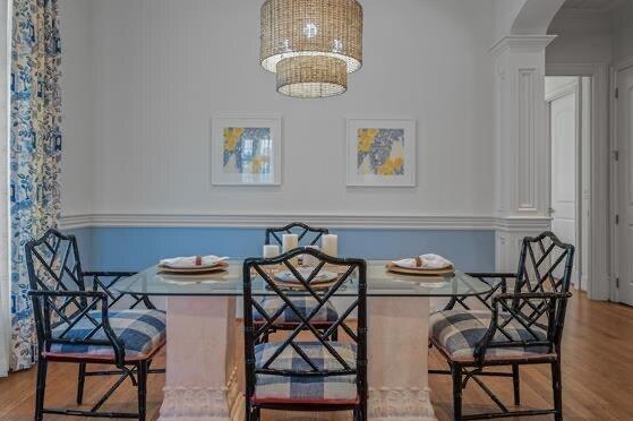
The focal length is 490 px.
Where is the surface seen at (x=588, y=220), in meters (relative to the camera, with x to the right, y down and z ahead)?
(2.83, 0.10, 5.18)

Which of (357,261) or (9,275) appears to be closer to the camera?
(357,261)

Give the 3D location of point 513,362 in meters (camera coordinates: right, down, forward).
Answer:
(0.81, 0.62, 2.04)

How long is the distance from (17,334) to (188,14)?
8.98ft

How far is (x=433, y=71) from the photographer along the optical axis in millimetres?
4151

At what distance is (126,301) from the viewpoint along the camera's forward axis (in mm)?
4097

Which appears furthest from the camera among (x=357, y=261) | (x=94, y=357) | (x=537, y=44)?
(x=537, y=44)

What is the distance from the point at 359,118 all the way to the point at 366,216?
82 centimetres

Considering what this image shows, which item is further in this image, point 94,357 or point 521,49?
point 521,49

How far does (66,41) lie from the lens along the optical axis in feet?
12.1

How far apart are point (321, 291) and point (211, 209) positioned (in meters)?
2.32

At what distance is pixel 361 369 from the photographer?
1733mm

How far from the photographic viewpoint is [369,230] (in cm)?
416

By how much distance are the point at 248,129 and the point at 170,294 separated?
2409mm

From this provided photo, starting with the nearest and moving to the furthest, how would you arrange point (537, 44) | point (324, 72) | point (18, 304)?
point (324, 72)
point (18, 304)
point (537, 44)

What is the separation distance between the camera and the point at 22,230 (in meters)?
2.97

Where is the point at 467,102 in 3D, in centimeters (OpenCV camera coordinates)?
(127, -91, 417)

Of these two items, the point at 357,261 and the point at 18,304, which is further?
the point at 18,304

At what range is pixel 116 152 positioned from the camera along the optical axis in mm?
4092

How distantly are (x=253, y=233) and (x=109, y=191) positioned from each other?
1.25 m

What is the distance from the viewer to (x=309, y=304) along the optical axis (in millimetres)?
2727

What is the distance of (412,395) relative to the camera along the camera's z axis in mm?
2185

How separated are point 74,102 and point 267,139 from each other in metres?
1.52
